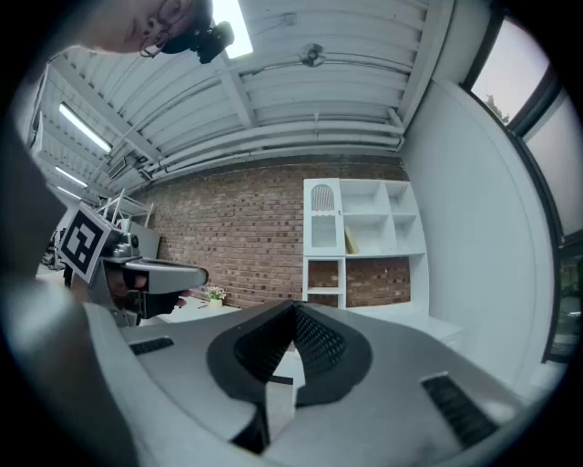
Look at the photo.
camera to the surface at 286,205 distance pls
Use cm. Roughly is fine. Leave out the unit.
146
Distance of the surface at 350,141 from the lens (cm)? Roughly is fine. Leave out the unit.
138
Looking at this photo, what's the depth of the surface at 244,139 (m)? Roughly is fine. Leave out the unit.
1.46
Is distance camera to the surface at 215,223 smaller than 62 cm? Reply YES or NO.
NO.
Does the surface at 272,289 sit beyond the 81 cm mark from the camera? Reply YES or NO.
YES.
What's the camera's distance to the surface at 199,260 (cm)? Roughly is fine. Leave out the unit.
145
